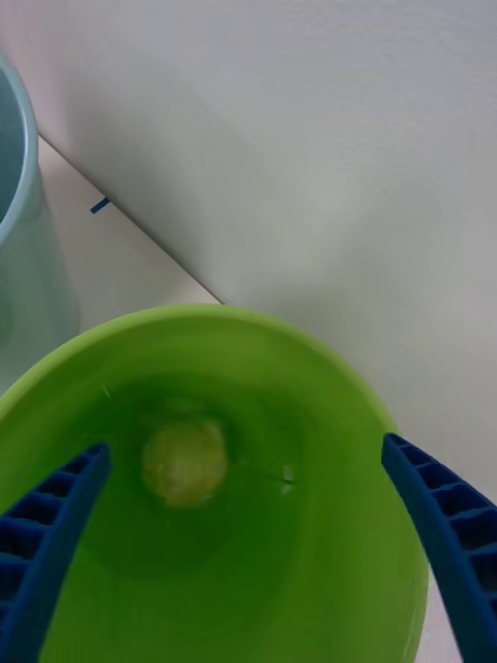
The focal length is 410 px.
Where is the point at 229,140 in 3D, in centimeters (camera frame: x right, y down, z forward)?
(-0.9, -11.7, 24.3)

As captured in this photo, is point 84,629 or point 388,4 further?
point 84,629

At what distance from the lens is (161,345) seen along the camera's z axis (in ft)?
0.58

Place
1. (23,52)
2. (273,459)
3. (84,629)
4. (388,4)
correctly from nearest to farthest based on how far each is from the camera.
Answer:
1. (388,4)
2. (84,629)
3. (273,459)
4. (23,52)

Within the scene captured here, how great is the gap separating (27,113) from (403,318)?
0.733 ft

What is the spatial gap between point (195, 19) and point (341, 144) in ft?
0.32

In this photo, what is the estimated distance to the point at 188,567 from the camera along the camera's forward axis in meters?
0.25

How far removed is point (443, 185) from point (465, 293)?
62mm

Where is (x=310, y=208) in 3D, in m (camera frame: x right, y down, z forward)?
(0.039, -0.074, 0.241)

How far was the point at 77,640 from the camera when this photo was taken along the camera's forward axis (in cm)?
18.3

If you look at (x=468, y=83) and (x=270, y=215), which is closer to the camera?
(x=468, y=83)

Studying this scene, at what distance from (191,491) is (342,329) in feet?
0.54

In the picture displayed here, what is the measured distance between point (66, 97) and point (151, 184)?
0.313 feet

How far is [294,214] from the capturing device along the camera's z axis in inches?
9.98

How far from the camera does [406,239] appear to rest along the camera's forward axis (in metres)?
0.21

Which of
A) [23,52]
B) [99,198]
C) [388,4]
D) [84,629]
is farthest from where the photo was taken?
[99,198]

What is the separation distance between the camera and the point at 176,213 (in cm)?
34.2

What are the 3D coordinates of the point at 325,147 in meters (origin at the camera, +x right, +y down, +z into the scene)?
(0.041, -0.095, 0.205)

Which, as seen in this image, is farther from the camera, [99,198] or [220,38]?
[99,198]

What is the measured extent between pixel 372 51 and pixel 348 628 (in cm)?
23.7

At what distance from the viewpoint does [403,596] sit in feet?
0.51

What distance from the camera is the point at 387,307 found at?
0.26m

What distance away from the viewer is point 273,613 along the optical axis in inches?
8.16
